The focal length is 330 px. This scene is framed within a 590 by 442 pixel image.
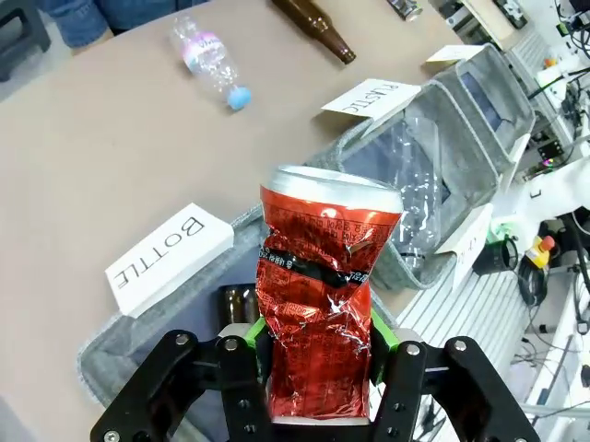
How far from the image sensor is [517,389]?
0.687m

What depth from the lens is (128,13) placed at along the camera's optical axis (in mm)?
438

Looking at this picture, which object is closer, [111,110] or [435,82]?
[111,110]

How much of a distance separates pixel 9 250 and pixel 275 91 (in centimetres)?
43.1

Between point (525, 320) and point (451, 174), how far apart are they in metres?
0.615

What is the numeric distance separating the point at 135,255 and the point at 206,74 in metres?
0.256

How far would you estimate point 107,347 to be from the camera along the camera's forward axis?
0.306 meters

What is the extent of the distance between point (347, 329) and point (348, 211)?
4.3cm

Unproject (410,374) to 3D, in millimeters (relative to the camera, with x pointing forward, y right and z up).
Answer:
(94, 36, -47)

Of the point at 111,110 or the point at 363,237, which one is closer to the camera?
the point at 363,237

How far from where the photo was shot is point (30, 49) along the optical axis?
3.673 feet

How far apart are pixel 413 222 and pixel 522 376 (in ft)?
2.130

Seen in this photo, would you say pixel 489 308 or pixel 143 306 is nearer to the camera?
pixel 143 306

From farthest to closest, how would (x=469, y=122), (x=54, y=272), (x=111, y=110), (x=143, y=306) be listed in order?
(x=469, y=122) → (x=111, y=110) → (x=54, y=272) → (x=143, y=306)

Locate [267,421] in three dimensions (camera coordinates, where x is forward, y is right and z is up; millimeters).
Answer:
(78, -7, -52)

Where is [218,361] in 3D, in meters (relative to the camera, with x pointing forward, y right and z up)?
(0.103, -0.026, -0.045)

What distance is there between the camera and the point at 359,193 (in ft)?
0.349

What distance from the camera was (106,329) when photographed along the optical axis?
0.859ft

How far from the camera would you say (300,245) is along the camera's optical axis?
113 millimetres

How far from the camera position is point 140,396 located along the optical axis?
82mm

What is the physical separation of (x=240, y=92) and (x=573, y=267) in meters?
1.083

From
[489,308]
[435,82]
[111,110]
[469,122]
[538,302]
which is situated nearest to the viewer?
[111,110]

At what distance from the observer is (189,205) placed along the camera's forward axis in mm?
375
